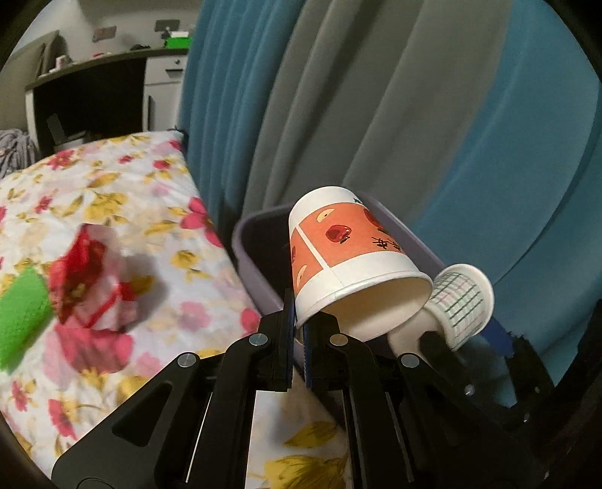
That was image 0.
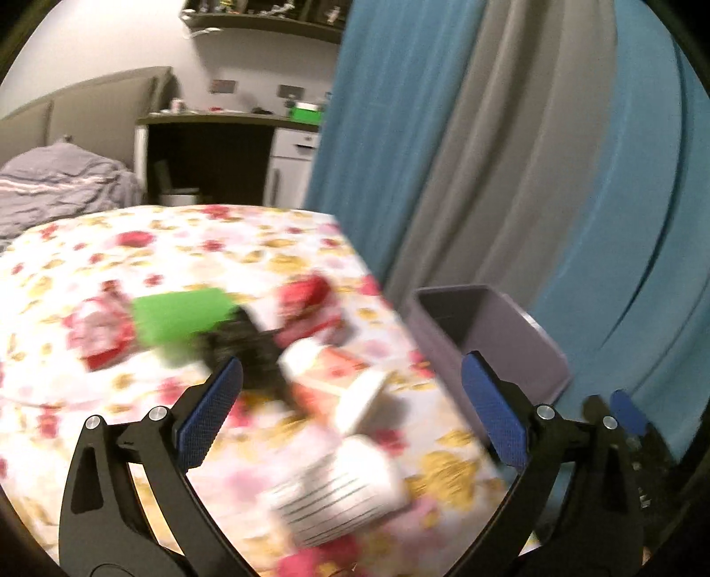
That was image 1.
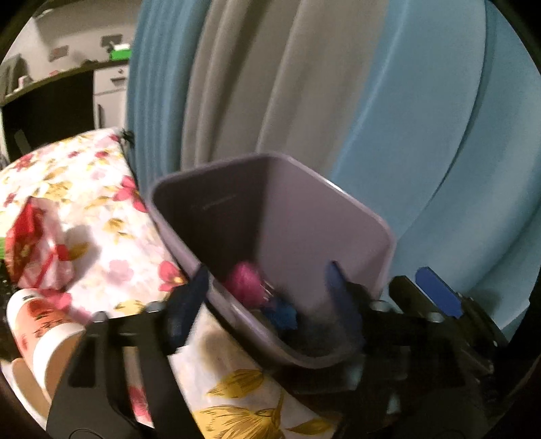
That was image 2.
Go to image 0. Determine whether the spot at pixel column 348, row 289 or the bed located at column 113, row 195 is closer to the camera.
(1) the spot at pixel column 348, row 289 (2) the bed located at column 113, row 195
(1)
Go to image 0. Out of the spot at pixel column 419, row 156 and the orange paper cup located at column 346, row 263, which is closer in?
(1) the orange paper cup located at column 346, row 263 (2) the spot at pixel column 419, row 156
(1)
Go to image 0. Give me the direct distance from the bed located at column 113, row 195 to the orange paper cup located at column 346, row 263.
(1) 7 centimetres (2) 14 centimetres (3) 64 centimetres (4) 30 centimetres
(4)
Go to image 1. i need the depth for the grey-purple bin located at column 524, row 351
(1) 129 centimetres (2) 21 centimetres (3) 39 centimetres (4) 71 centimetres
(3)
